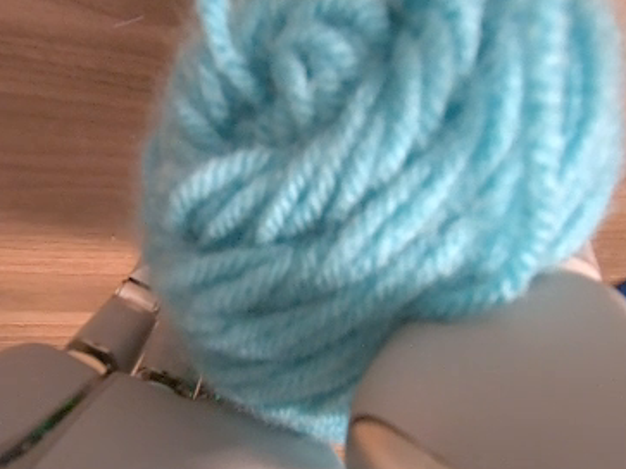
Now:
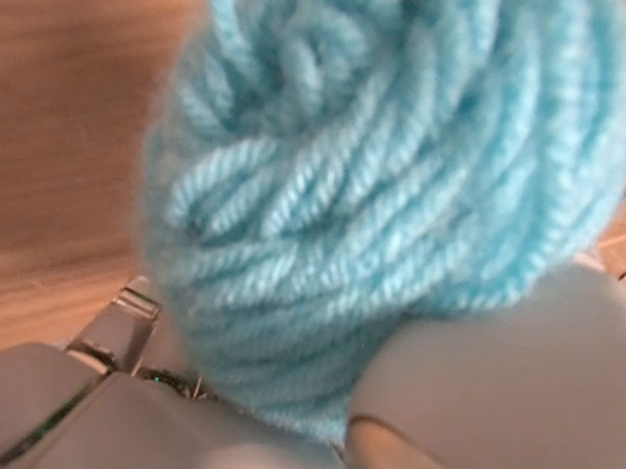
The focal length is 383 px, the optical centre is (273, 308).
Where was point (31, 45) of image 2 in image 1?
[13, 173]
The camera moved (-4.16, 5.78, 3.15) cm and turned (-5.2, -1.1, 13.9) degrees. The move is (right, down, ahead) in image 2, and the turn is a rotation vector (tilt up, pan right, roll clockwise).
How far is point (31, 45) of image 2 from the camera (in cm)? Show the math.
Same point in image 1: (13, 173)
Lens distortion: small, but non-square pixels can throw off triangulation
Depth by eye: about 17.0 cm
